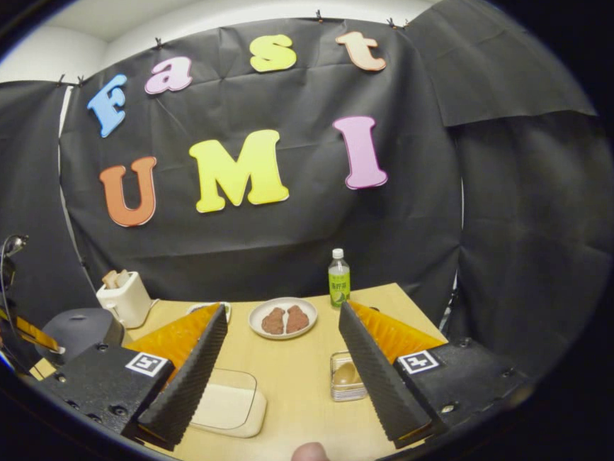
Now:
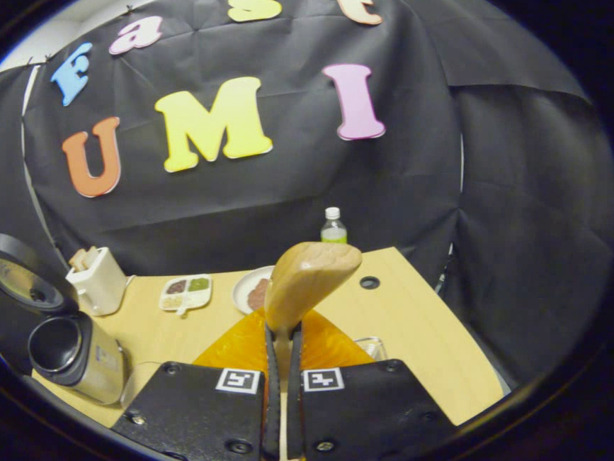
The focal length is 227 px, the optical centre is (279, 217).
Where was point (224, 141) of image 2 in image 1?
[248, 188]
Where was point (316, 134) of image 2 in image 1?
[327, 183]
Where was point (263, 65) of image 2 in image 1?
[281, 118]
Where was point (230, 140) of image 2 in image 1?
[253, 187]
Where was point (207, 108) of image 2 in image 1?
[234, 157]
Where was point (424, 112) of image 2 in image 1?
[425, 157]
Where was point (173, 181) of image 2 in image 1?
[203, 220]
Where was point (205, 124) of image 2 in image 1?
[232, 172]
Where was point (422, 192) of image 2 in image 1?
[424, 232]
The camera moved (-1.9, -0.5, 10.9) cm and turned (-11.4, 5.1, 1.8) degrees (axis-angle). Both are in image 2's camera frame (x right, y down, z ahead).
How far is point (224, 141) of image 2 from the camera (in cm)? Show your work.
In image 1: (248, 188)
Lens distortion: too large to triangulate
Estimated depth ≈ 68.1 cm
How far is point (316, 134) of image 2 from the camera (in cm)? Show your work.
In image 1: (327, 183)
Lens distortion: too large to triangulate
Estimated depth ≈ 67.5 cm
